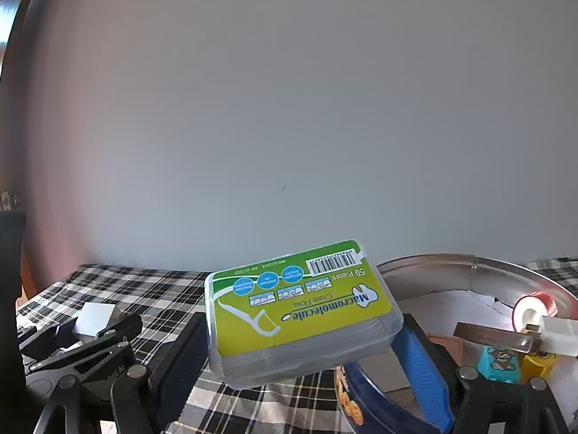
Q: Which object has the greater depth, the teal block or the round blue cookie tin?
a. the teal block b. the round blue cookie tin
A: a
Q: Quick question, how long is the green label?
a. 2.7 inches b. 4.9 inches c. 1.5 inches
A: a
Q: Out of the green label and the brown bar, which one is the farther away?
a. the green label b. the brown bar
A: b
